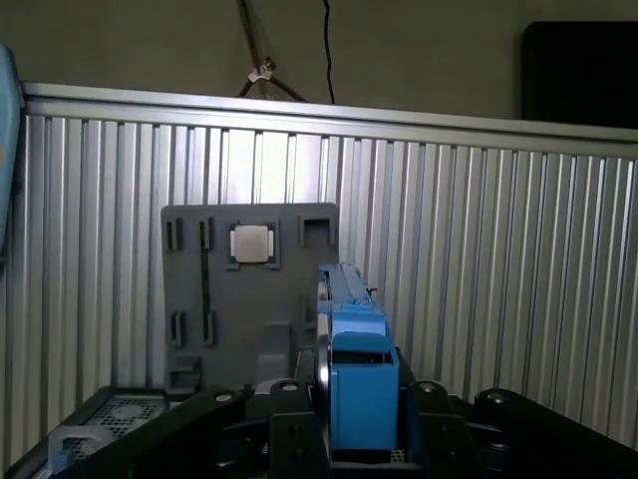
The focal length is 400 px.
> how far away is point <412, 184> from the camera in this shot
It's roughly 479 mm from the lens.
> What depth would a depth sensor at the camera report for point <345, 398>?
It's 121 mm away.
> How far does point <276, 131> lie from the point of view of this shot?
Depth: 463 mm.
> Camera-to-point <169, 146> range?
It's about 454 mm away.
> Camera-to-point <572, 152> range?
Point <572, 152> sits about 495 mm away.
> What's the distance to point <394, 235> from the camera position?
481 mm from the camera.
